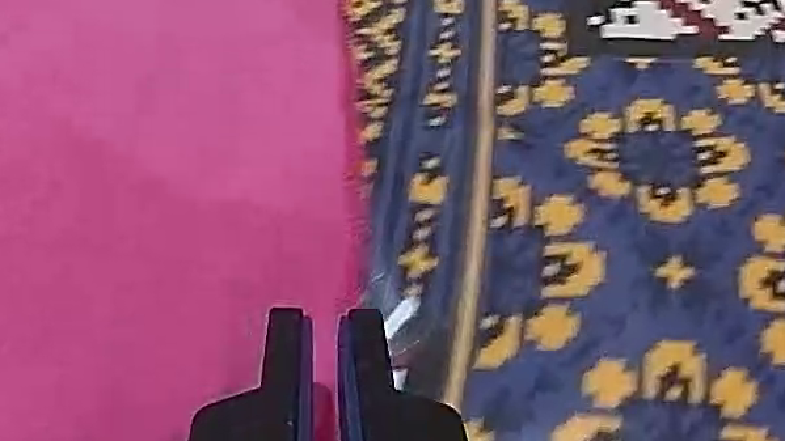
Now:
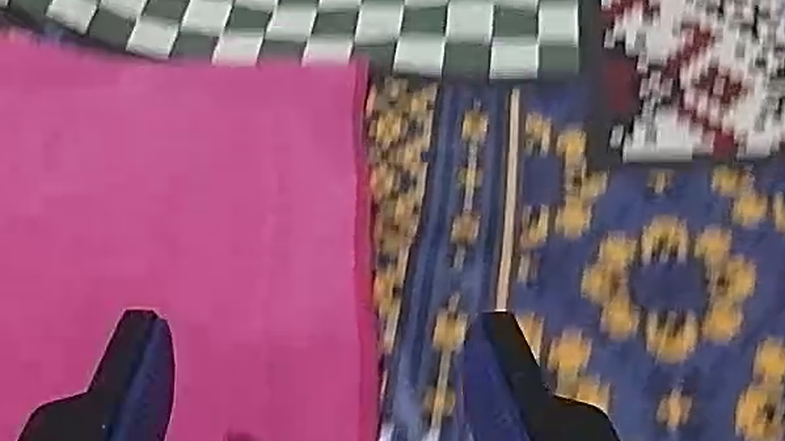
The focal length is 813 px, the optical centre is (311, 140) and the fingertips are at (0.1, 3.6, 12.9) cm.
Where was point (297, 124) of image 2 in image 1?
out of view
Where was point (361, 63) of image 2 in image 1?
out of view
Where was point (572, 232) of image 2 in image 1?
[553, 104]
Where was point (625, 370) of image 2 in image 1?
[620, 232]
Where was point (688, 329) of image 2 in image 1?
[682, 197]
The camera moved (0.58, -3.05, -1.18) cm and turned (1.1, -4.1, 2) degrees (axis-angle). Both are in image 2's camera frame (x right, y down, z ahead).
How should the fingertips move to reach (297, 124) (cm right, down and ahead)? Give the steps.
In image 1: out of view, so can't triangulate
Estimated depth: about 23.0 cm
Right of the camera = (x - centre x) * depth / focal length = (297 - 311) * 23.0 / 813 = -0.4 cm
Down from the camera = (y - centre y) * depth / focal length = (124 - 140) * 23.0 / 813 = -0.5 cm
From the fingertips = (right, down, depth) - fingertips = (-0.4, -0.5, 23.0) - (0.1, 3.6, 12.9) = (-0.5, -4.1, 10.1) cm
Is that point where the fingertips would close? no
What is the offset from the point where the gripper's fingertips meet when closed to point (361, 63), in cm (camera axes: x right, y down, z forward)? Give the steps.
In image 1: out of view, so can't triangulate
Estimated depth: about 25.0 cm
Right of the camera = (x - centre x) * depth / focal length = (361 - 311) * 25.0 / 813 = 1.5 cm
Down from the camera = (y - centre y) * depth / focal length = (63 - 140) * 25.0 / 813 = -2.4 cm
From the fingertips = (right, down, depth) - fingertips = (1.5, -2.4, 25.0) - (0.1, 3.6, 12.9) = (1.4, -6.0, 12.1) cm
Is that point where the fingertips would close? no
